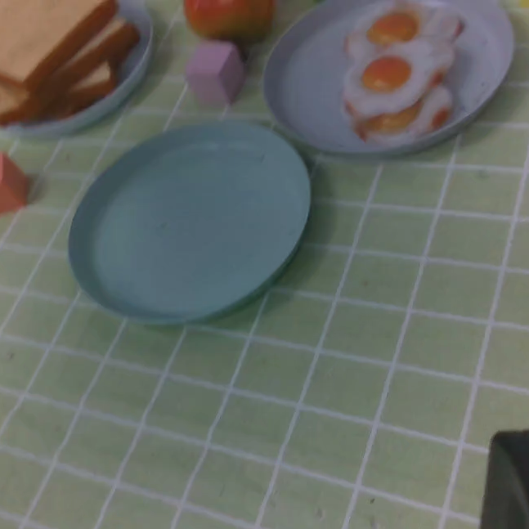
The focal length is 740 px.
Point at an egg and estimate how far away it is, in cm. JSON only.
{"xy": [396, 74], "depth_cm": 54.9}
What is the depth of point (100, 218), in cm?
58.6
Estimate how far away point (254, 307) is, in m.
0.50
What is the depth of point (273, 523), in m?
0.42
